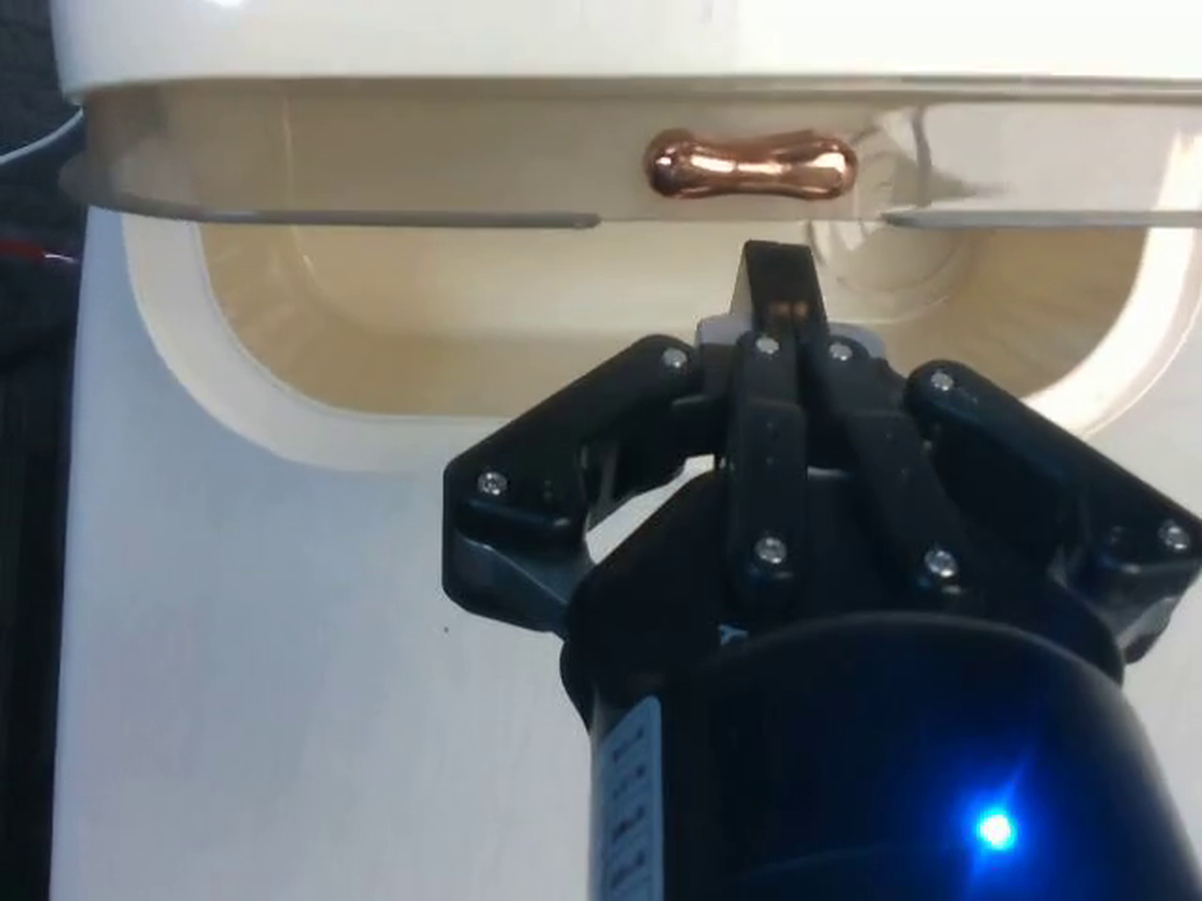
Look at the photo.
<question>What's the small copper handle's width? Use centimeters.</question>
<answer>Looks like 1.1 cm.</answer>
<question>What's the physical length of the small copper handle? Use centimeters.</question>
<answer>I make the small copper handle about 4.5 cm.</answer>
<question>What's the depth to the small copper handle? Use centimeters.</question>
<answer>Approximately 24.2 cm.</answer>
